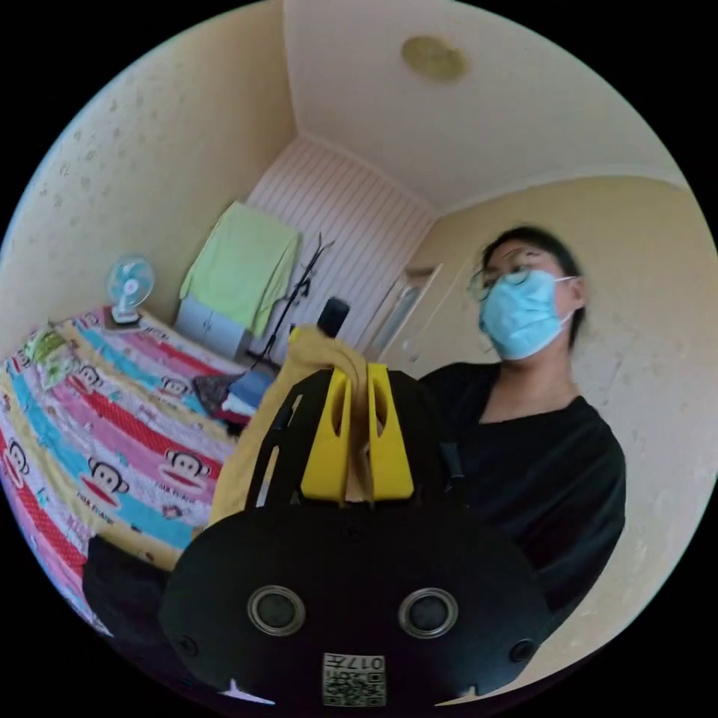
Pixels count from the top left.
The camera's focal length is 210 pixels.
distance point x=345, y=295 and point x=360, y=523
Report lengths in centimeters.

305.5 centimeters

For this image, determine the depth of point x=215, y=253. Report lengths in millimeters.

2004 millimeters

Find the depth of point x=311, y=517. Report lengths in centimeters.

4.9 centimeters

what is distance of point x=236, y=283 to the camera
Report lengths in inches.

86.4 inches

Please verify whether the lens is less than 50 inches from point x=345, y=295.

No

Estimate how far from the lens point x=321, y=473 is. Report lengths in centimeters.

6.5 centimeters

